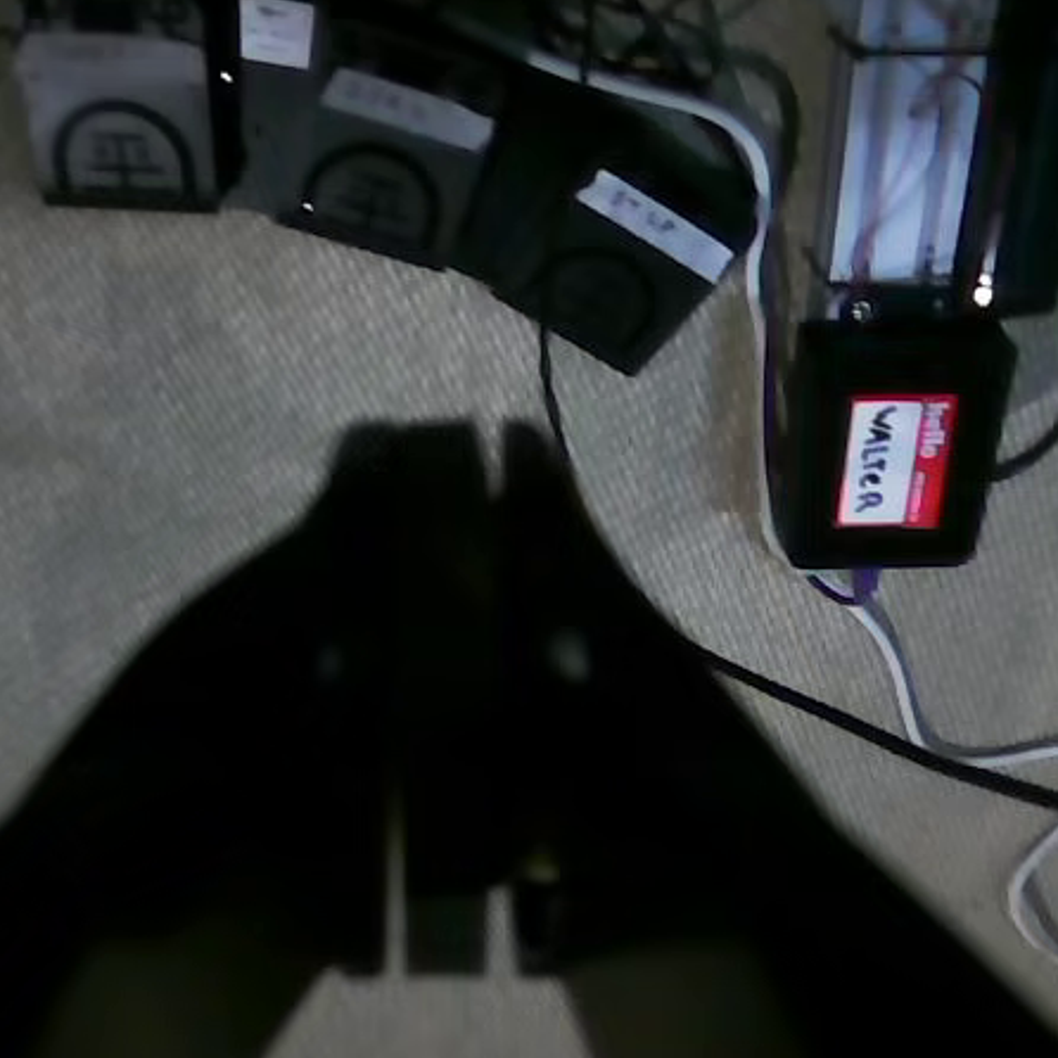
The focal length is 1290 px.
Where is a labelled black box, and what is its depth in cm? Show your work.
Location: (893, 449)
Endpoints: (784, 443), (999, 443)
Size in the image = 999 - 784 = 215 px
True size ≈ 11.0 cm
Depth = focal length · true size / size in the image = 1290 · 11.0 / 215 = 66.0 cm
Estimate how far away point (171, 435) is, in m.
0.798
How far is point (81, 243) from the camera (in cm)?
73.9
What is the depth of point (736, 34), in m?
0.644
